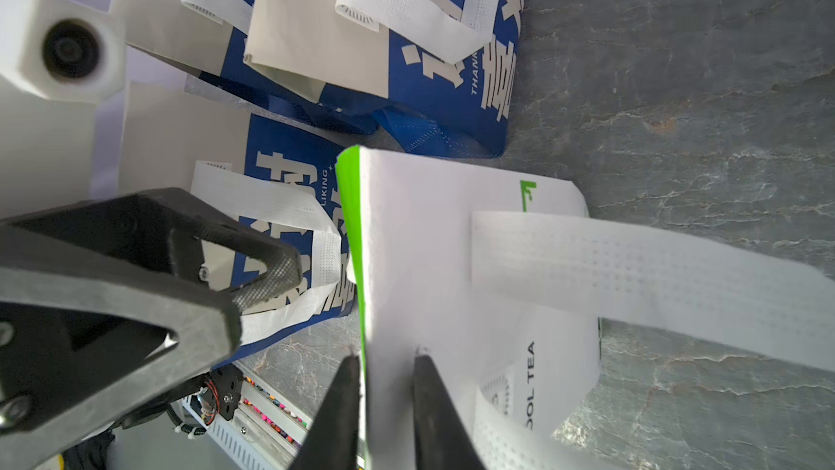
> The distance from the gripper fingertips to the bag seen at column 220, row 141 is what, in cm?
approximately 21.0 centimeters
